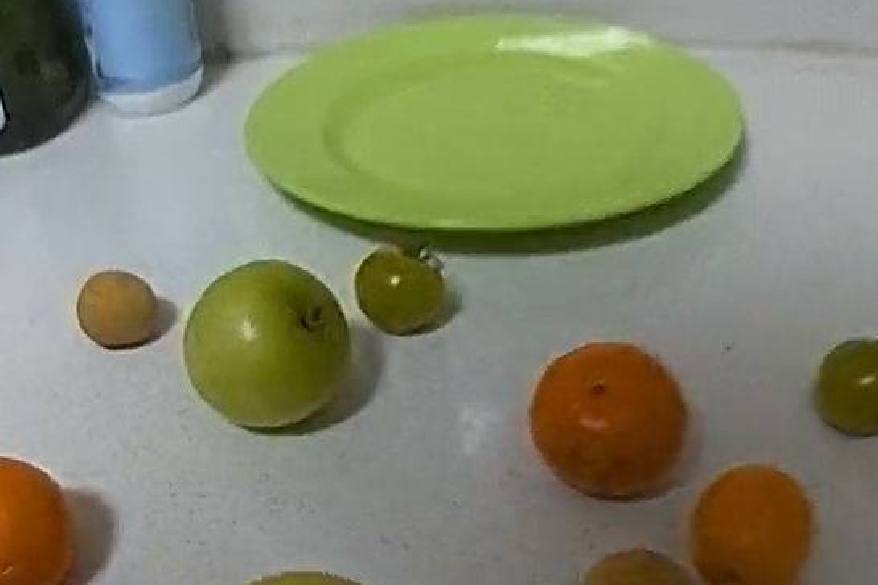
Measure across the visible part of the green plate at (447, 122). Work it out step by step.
Actual size ~ 21.9 cm
Edges: (246, 124), (742, 124)
Apparent size = 742 - 246 = 496 px
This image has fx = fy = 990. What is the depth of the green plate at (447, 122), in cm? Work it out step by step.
Depth = focal length * actual size / apparent size = 990 * 21.9 / 496 = 43.7 cm
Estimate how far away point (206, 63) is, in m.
0.55
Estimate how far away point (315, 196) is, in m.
0.37
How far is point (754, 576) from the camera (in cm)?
22.6
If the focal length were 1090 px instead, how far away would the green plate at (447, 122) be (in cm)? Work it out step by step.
Depth = focal length * actual size / apparent size = 1090 * 21.9 / 496 = 48.1 cm
